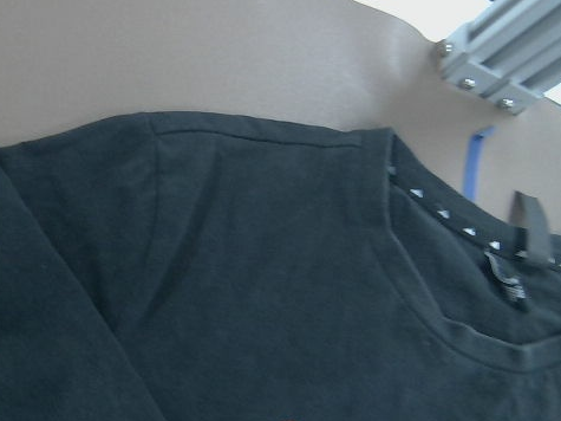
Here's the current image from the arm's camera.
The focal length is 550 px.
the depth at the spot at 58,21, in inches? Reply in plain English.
Measured from the camera, the spot at 58,21 is 10.4 in away.

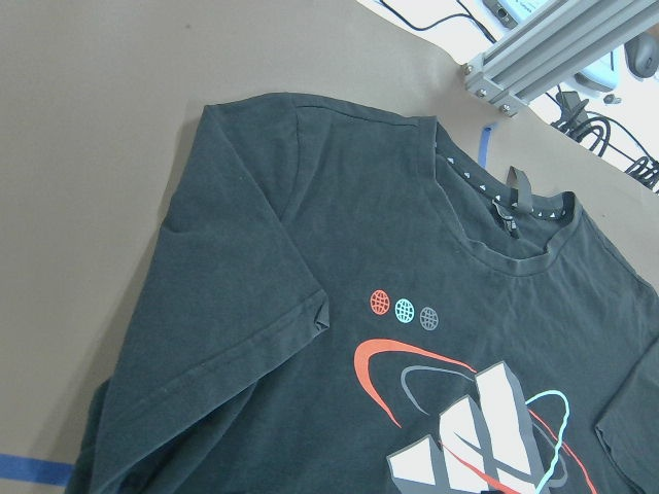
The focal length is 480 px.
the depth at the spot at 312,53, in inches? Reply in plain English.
Measured from the camera, the spot at 312,53 is 15.1 in away.

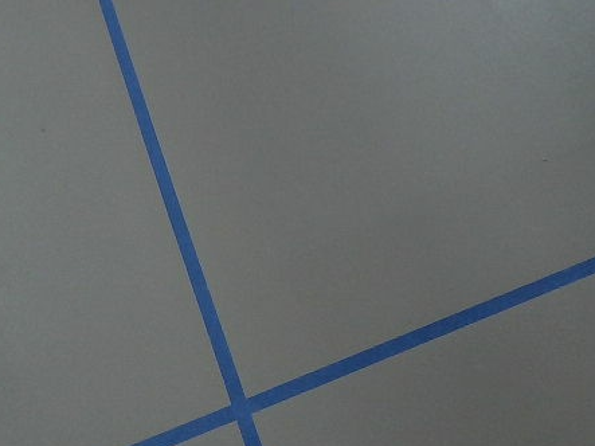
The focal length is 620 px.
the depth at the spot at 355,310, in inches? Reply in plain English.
Measured from the camera, the spot at 355,310 is 16.6 in away.

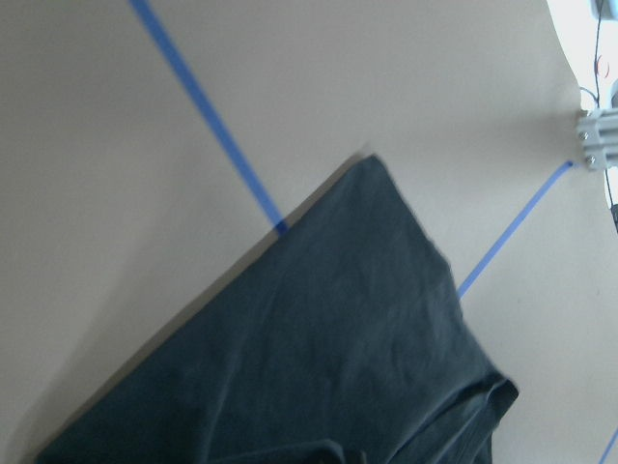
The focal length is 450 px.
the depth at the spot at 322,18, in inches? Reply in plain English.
Measured from the camera, the spot at 322,18 is 13.2 in away.

